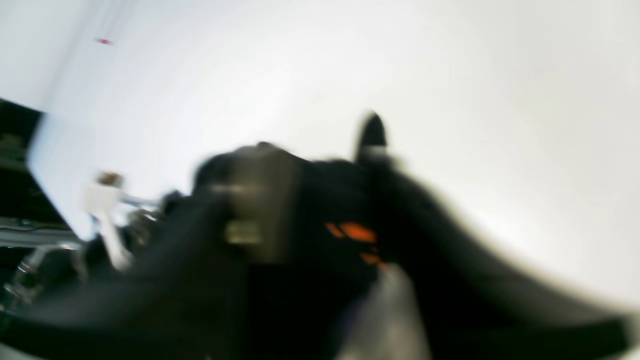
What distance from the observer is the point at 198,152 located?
40.2cm

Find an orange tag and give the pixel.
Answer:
(357, 231)
